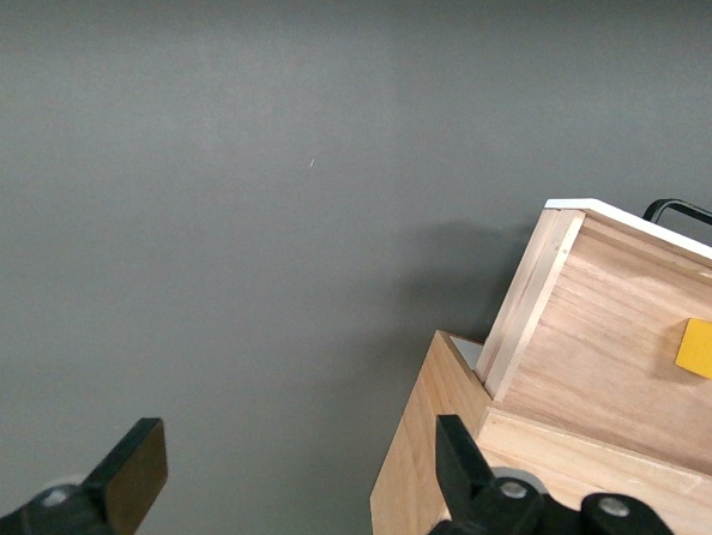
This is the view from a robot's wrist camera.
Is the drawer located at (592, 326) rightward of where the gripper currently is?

yes

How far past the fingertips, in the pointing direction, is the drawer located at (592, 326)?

roughly 0.285 meters

